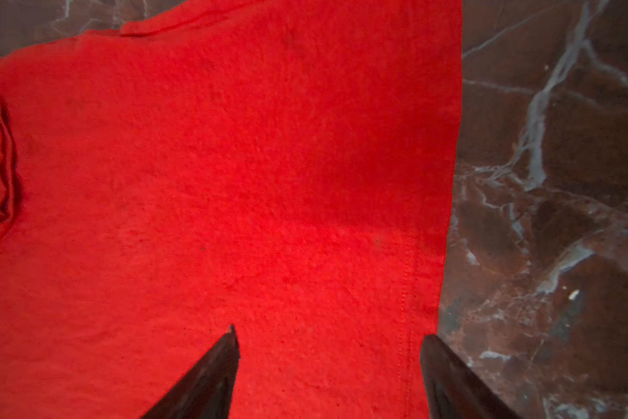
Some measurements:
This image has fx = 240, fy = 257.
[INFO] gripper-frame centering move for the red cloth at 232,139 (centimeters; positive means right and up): (-5.4, 5.8)
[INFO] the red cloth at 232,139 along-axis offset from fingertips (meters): 0.082
